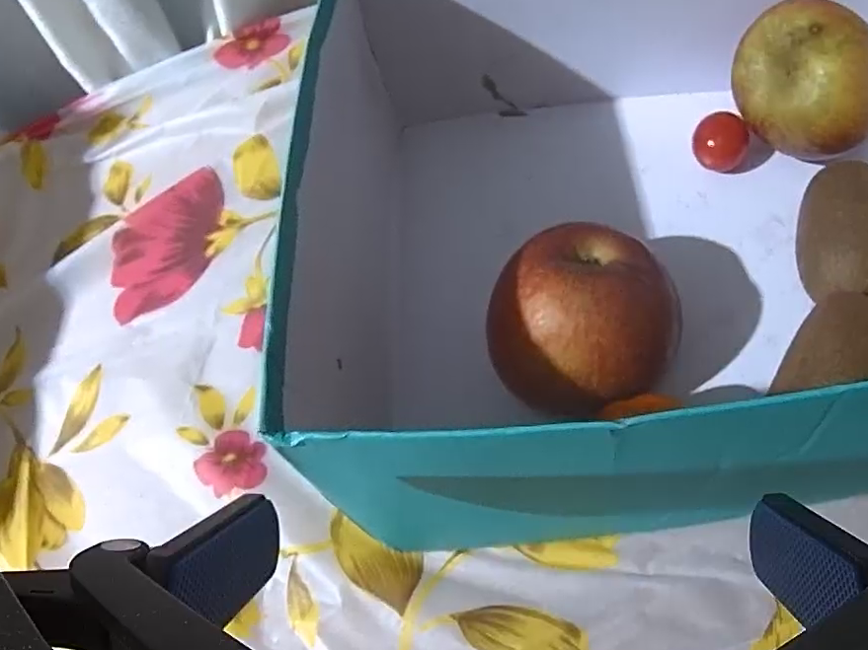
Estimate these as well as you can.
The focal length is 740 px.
the flowered cloth @ x=18, y=358-the red apple @ x=584, y=309 closer to camera	red apple
the teal box @ x=512, y=73 depth (from camera) (mm)	325
width of the red apple @ x=584, y=309 (mm)	64
